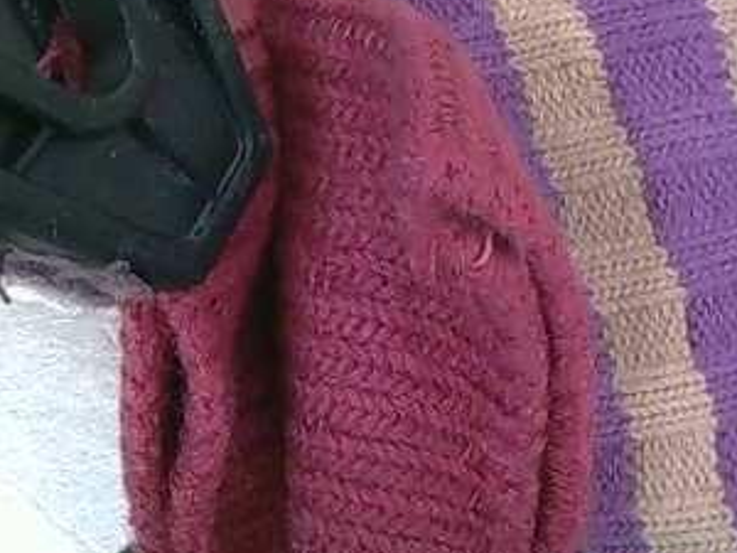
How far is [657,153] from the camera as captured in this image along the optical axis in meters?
0.11

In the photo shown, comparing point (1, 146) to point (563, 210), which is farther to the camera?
point (563, 210)

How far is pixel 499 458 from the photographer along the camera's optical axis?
7.9cm

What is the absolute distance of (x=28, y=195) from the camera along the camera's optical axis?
5.4cm

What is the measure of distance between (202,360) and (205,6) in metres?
0.03

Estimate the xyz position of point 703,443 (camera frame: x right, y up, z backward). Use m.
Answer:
(0.036, -0.018, -0.104)

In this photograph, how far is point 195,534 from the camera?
0.08m

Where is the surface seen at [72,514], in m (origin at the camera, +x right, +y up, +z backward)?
(-0.033, -0.027, -0.108)

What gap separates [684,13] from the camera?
0.353 feet

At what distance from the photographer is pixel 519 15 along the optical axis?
0.346 ft

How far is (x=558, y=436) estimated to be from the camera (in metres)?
0.08

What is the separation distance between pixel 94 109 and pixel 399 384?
3.5 cm

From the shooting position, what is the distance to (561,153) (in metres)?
0.11

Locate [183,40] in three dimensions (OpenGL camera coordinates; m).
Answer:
(-0.012, 0.015, -0.063)

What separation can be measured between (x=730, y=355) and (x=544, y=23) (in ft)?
0.14

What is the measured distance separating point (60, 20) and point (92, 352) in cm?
5.3

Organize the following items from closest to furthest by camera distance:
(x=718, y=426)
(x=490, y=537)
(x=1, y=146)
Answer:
1. (x=1, y=146)
2. (x=490, y=537)
3. (x=718, y=426)

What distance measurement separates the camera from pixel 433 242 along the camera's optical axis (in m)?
0.08

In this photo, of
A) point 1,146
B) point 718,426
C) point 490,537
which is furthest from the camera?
point 718,426

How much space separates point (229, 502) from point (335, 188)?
0.03 metres

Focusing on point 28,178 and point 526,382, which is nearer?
point 28,178

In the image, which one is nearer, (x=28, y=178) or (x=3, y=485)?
(x=28, y=178)
